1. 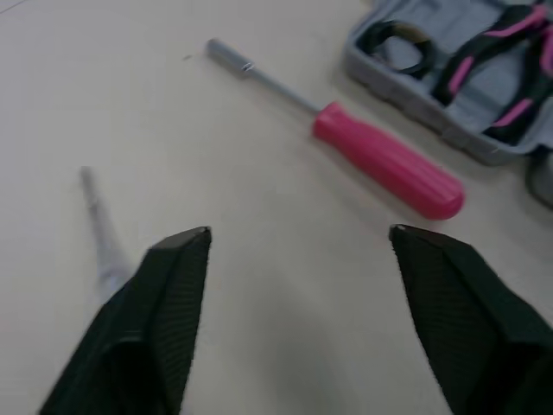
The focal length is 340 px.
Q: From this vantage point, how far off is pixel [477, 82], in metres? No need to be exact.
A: 0.21
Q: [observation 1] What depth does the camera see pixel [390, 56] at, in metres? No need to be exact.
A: 0.21
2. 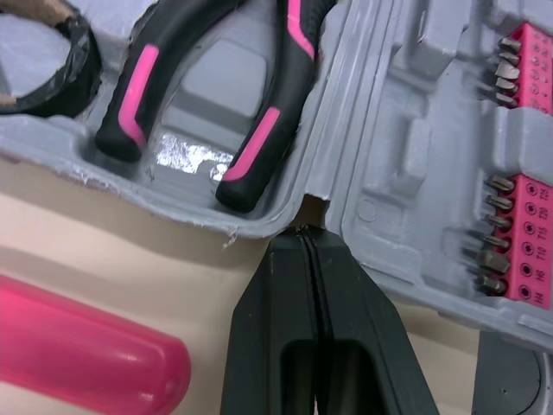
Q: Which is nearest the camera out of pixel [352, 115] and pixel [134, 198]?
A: pixel [134, 198]
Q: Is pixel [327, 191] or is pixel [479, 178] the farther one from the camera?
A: pixel [479, 178]
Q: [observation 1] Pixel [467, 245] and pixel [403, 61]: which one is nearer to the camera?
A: pixel [467, 245]
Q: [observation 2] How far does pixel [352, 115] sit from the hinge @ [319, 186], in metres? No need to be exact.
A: 0.03
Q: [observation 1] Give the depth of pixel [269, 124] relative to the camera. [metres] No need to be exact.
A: 0.22
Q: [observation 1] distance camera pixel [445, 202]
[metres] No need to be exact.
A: 0.17
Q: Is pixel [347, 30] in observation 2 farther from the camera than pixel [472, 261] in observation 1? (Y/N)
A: Y
